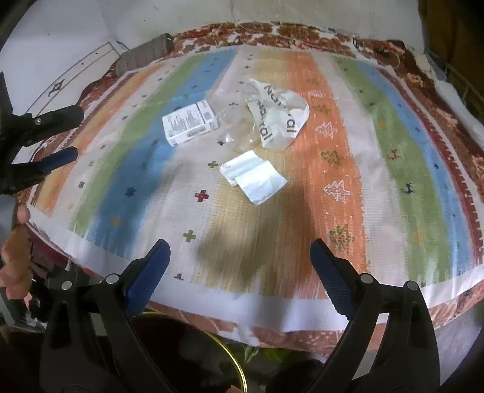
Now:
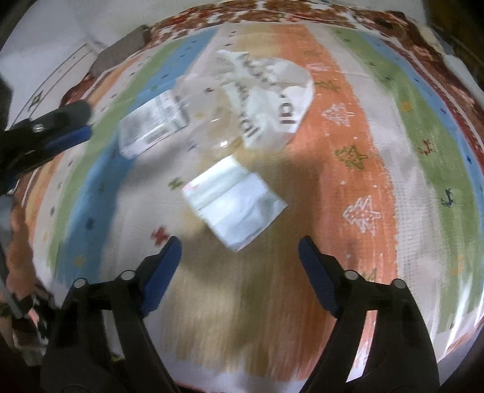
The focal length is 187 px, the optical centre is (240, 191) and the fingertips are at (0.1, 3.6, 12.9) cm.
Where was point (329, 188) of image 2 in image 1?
[315, 173]
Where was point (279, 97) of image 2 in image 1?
[287, 115]
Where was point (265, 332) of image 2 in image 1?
[275, 256]
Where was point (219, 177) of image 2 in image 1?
[245, 162]
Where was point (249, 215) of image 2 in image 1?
[264, 185]
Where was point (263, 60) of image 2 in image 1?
[278, 90]
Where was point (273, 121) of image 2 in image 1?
[281, 130]
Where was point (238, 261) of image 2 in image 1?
[257, 210]
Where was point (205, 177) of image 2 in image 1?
[235, 161]
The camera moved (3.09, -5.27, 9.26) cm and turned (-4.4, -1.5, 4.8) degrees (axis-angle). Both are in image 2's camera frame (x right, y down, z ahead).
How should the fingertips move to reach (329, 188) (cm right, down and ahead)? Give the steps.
In image 1: (315, 173)
Lens distortion: too large to triangulate
Depth ≈ 16.0 cm
Right of the camera ≈ 8.4 cm
Down from the camera ≈ -0.2 cm
From the fingertips = (right, down, depth) - fingertips = (8.4, -0.2, 16.0) - (0.1, 3.6, 12.9) = (8.3, -3.8, 3.1) cm
Is that point where the fingertips would close? no
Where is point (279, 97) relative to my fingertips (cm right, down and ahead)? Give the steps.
In image 1: (287, 115)
Lens distortion: too large to triangulate
Depth ≈ 15.4 cm
Right of the camera ≈ 3.6 cm
Down from the camera ≈ -8.7 cm
From the fingertips = (right, down, depth) - fingertips = (3.6, -8.7, 15.4) - (0.1, 3.6, 12.9) = (3.5, -12.3, 2.5) cm
Is that point where the fingertips would close? no
